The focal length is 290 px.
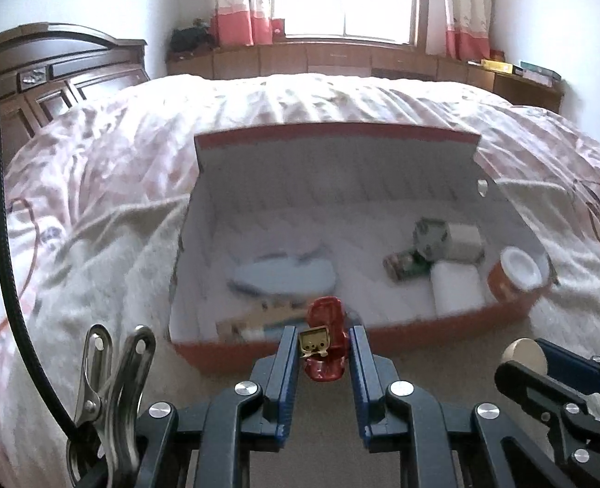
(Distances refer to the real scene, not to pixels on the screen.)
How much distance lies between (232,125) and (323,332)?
1.395 feet

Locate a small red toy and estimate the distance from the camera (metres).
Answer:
(329, 322), 0.119 metres

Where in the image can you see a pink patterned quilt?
[109, 159]

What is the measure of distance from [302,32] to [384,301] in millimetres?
2820

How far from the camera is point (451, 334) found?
0.544 feet

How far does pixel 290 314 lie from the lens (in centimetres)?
17.5

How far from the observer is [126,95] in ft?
2.11

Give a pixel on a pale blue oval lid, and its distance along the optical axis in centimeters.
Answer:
(284, 277), 20.8 centimeters

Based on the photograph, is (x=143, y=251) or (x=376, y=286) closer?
(x=376, y=286)

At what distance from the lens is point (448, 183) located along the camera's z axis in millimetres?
276

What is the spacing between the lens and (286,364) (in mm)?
92

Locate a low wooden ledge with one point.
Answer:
(326, 54)

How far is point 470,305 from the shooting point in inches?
6.95

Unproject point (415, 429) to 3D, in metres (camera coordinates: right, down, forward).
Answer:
(0.028, 0.046, 0.056)

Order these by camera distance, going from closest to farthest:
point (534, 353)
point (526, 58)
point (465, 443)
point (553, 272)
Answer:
1. point (465, 443)
2. point (534, 353)
3. point (553, 272)
4. point (526, 58)

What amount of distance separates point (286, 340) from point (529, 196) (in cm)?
39.2

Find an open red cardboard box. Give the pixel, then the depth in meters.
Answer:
(419,326), 0.142 meters

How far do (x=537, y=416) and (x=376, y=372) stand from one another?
0.09 meters

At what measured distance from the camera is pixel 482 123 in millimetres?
433

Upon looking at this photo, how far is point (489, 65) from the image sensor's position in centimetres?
170.5

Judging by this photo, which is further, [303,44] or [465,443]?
[303,44]

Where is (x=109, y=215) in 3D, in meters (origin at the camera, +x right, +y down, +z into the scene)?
(-0.230, -0.037, 0.287)
